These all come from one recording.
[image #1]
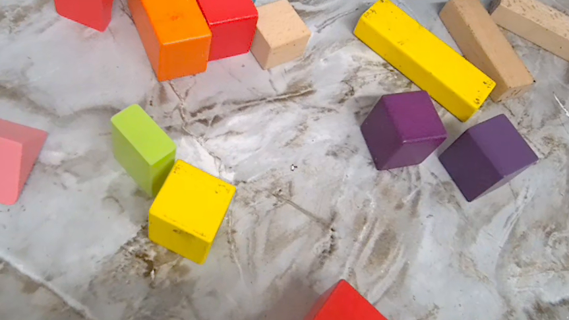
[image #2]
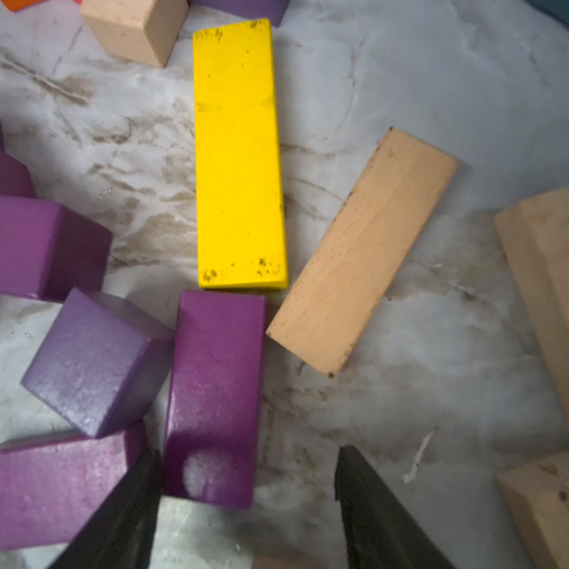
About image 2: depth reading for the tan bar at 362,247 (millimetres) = 99
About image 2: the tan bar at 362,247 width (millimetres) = 24
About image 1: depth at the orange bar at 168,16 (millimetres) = 232
